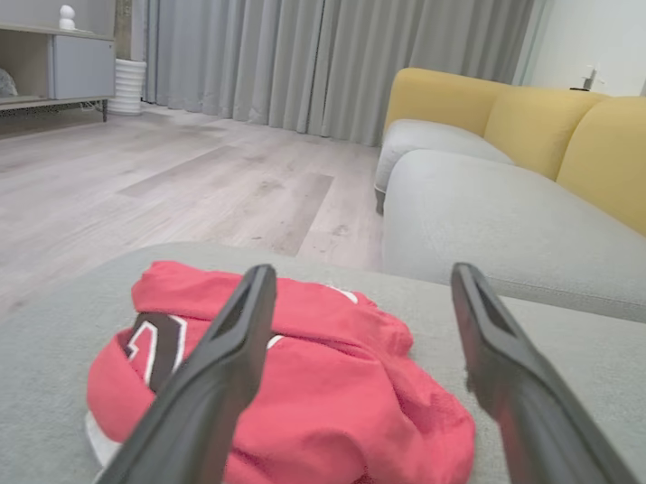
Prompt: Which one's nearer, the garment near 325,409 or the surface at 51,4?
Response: The garment near 325,409, it seems.

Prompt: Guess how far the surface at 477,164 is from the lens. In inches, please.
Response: Maybe 53.6 inches.

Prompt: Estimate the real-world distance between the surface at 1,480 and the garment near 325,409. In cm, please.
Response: Somewhere around 16.0 centimetres.

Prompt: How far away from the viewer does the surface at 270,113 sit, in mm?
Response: 3786 millimetres.

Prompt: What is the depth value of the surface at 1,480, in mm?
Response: That's 217 millimetres.

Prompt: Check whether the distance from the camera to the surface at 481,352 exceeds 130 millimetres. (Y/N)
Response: N.

